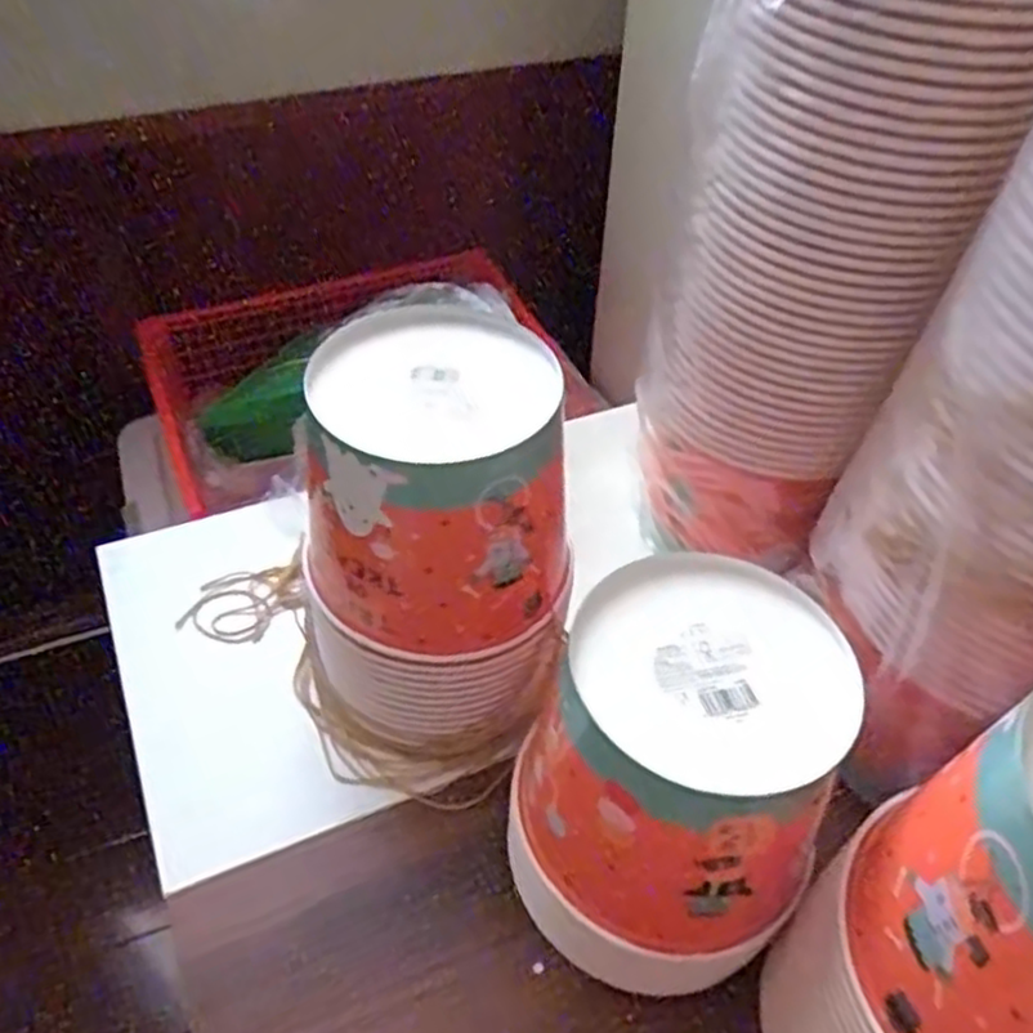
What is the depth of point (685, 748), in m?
0.377
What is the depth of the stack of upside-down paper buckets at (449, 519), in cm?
51.1
